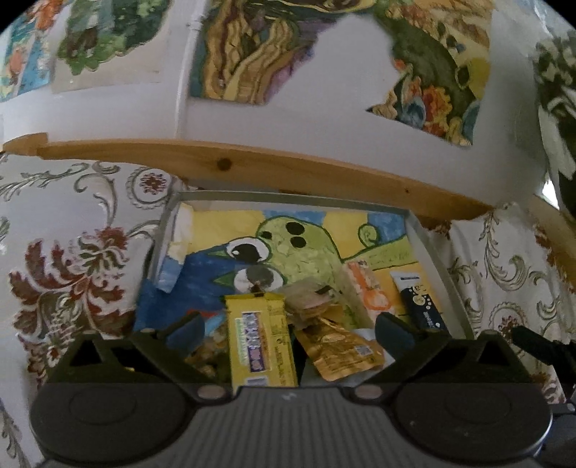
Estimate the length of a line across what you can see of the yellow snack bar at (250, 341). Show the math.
True span ≈ 4.8 cm
Opposite edges: (228, 343), (289, 339)
Span in pixels = √((289 − 228)² + (343 − 339)²) = 61 px
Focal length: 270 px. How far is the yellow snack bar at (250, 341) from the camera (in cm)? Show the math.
Distance from the camera = focal length × true span / span in pixels = 270 × 4.8 / 61 = 21.2 cm
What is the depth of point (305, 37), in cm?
30.9
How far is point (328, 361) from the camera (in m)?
0.194
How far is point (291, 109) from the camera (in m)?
0.373
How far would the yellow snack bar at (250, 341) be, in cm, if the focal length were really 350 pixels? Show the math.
Distance from the camera = focal length × true span / span in pixels = 350 × 4.8 / 61 = 27.5 cm
